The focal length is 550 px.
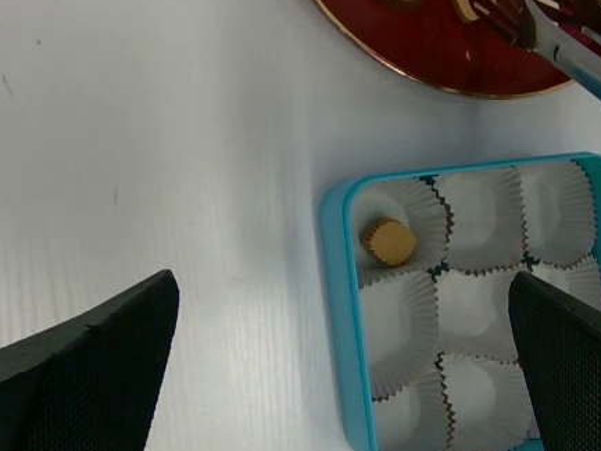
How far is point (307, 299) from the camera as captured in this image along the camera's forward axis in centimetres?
34.4

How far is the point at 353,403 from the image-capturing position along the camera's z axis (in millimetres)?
321

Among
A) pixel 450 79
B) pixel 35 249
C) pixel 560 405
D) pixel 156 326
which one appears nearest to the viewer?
pixel 560 405

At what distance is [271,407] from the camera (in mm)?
342

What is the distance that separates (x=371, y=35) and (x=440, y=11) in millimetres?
54

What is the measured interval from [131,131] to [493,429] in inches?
11.64

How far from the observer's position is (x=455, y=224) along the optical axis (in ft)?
1.18

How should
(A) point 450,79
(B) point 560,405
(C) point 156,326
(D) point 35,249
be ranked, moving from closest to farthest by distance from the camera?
1. (B) point 560,405
2. (C) point 156,326
3. (D) point 35,249
4. (A) point 450,79

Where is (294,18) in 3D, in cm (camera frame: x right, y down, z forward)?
(-0.3, -12.8, 33.7)

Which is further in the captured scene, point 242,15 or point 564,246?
point 564,246

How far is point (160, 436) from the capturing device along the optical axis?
1.081ft

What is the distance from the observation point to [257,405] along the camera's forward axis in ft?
1.12

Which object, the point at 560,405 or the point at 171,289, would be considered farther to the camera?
the point at 171,289

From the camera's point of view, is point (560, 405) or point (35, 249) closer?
point (560, 405)

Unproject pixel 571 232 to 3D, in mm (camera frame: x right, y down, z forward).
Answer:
(188, 5, 361)

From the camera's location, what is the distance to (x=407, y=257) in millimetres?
335

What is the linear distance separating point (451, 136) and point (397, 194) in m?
0.06

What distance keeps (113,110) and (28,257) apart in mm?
93

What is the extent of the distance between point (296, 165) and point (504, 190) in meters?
0.14

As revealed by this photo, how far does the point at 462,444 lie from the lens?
33.8 cm

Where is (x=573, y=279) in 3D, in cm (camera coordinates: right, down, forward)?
(18.5, 3.7, 35.1)

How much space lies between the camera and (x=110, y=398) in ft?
0.37

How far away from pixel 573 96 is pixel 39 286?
1.213ft
